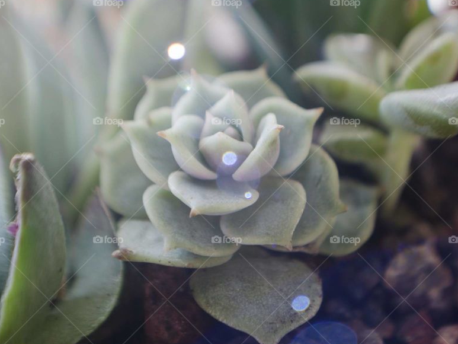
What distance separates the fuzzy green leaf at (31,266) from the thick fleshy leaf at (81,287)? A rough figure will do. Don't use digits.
twenty millimetres
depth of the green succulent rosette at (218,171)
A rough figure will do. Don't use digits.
one hundred forty-eight millimetres
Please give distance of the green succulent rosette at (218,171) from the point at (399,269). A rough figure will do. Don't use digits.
forty-eight millimetres
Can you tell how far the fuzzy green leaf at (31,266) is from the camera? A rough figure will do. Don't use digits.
one hundred thirty-three millimetres
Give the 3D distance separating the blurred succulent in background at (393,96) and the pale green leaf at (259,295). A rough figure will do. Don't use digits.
fifty-four millimetres
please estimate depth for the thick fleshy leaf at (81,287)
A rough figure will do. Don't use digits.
one hundred fifty millimetres
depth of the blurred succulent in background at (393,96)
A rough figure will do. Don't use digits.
one hundred forty-nine millimetres
